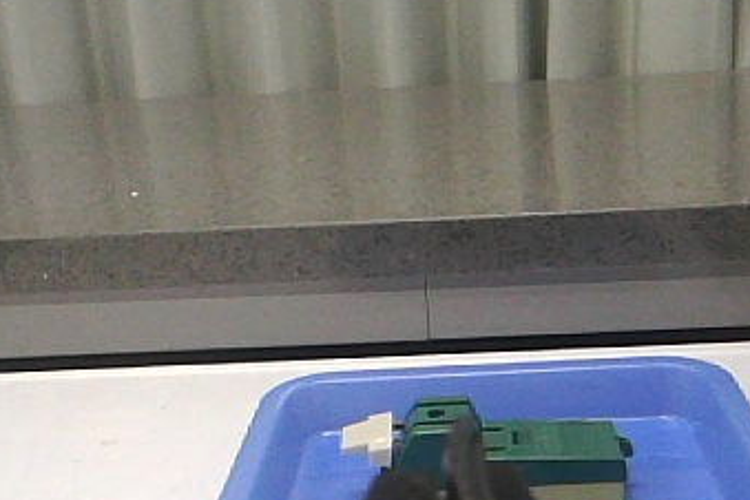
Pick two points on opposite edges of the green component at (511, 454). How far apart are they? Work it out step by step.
True size ≈ 10.9 cm
Edge pixels: (401, 436), (626, 473)
Size in pixels = √((626 - 401)² + (473 - 436)²) = 228 px
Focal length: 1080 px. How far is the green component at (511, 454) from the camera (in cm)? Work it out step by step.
Depth = focal length × true size / size in pixels = 1080 × 10.9 / 228 = 51.6 cm
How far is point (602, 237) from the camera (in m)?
0.71
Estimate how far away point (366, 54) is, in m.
1.25
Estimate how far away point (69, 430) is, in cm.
65.5
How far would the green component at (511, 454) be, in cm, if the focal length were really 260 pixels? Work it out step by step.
Depth = focal length × true size / size in pixels = 260 × 10.9 / 228 = 12.4 cm
